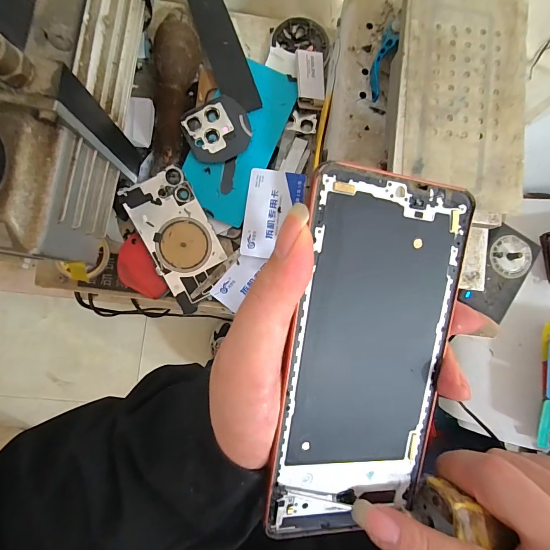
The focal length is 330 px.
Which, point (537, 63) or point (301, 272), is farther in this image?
point (537, 63)

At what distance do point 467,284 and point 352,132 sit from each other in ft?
0.498

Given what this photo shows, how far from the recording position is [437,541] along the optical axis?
0.447 feet

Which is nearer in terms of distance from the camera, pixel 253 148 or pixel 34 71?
pixel 34 71

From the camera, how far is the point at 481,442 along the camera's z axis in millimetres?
788

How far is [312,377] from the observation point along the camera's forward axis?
139mm

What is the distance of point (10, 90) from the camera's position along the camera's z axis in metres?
0.183

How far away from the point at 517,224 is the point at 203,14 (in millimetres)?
820

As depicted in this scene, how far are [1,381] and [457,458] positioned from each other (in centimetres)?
169.2

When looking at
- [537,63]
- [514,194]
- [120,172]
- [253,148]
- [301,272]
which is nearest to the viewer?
[301,272]

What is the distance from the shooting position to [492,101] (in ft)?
0.701

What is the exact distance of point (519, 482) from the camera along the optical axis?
0.476ft

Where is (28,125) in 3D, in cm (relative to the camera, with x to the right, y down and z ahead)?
(-13.8, -8.4, 19.2)

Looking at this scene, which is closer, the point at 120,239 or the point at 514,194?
the point at 514,194

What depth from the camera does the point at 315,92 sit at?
1.066 feet

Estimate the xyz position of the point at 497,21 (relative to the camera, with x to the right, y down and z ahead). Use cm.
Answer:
(14.8, -16.7, 21.7)

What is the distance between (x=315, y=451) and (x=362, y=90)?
26.4 cm

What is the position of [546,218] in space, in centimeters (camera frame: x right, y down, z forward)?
(64.7, -13.3, 76.7)

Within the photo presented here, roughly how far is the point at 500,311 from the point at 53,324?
1.528 metres

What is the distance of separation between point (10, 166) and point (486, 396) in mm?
971

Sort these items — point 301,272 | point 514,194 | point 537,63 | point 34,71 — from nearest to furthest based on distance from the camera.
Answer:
1. point 301,272
2. point 34,71
3. point 514,194
4. point 537,63

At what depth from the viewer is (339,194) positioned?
0.430 ft

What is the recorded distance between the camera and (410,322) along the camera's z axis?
14.9cm
